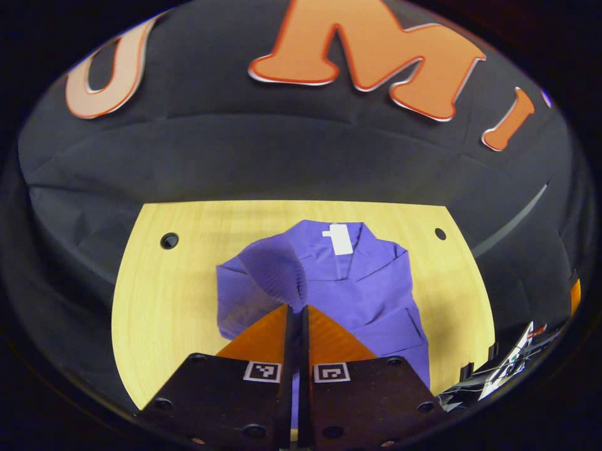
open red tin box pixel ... Not visible
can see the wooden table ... True
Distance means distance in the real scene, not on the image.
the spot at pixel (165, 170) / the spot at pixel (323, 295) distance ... 19 in
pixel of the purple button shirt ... (361, 285)
